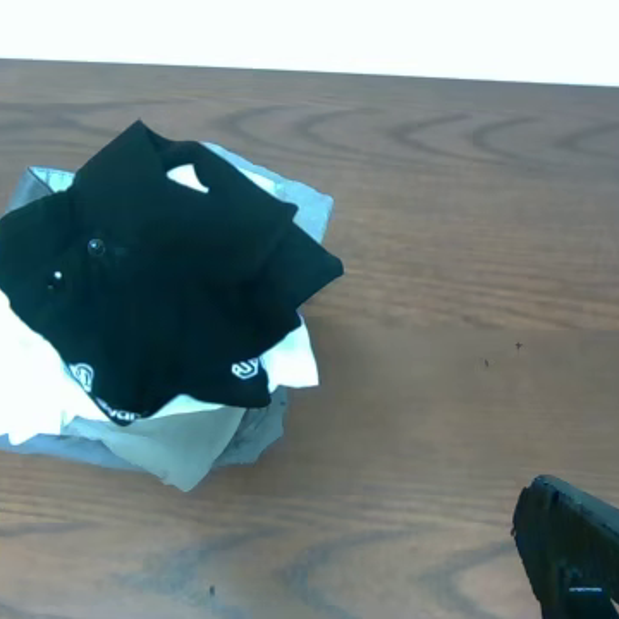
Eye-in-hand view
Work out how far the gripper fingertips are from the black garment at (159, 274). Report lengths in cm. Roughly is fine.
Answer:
The gap is 29 cm.
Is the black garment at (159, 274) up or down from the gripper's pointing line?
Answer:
Move down.
